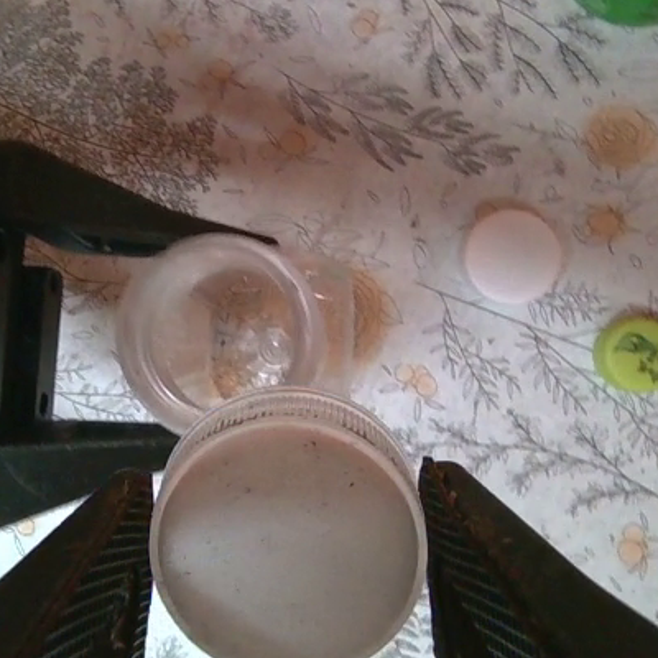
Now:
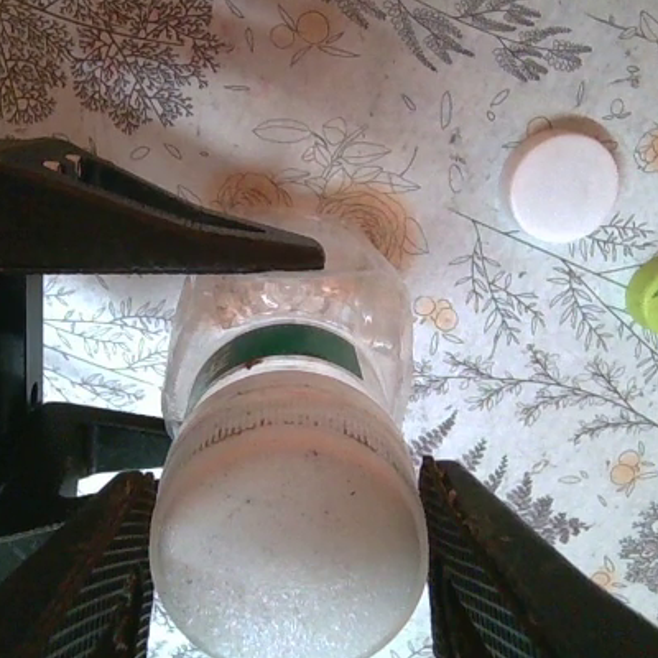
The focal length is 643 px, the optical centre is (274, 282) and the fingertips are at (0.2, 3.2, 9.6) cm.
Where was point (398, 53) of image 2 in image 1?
[362, 159]
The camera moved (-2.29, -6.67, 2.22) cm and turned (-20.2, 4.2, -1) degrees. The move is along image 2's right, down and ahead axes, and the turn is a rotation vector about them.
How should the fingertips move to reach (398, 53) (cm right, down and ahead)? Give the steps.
Same point in image 1: (362, 159)
Lens distortion: small
Corrected for the turn = (362, 159) rotated by (20.2, -4.2, 1) degrees = (328, -101)
Parallax in y = -101 − 53 = -154 px
Pixels from centre = -101 − 282 = -383 px
Depth = (focal length × move down − pixels from centre × move ahead) ÷ parallax = (643 × (-6.67) − (-383) × 2.22) ÷ (-154) = (-4288.81 − (-850.26)) ÷ (-154) = -3438.55 ÷ (-154) = 22.3 cm
Right of the camera = (x − centre x) × depth ÷ focal length = (398 − 274) × 22.3 ÷ 643 = 4.3 cm
Down from the camera = (y − centre y) × depth ÷ focal length = (53 − 282) × 22.3 ÷ 643 = -7.9 cm
From the fingertips = (right, down, depth) − fingertips = (4.3, -7.9, 22.3) − (0.2, 3.2, 9.6) = (4.1, -11.1, 12.7) cm
Would the fingertips close on that exact spot? no
